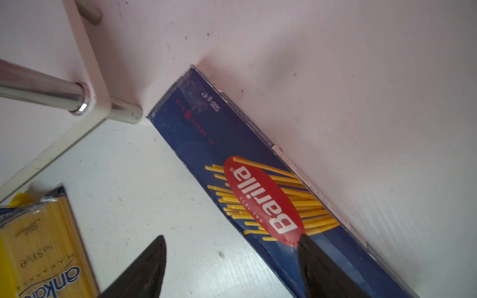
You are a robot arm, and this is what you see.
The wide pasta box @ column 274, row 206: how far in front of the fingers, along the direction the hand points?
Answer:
Looks like 3.7 centimetres.
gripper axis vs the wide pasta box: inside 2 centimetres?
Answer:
no
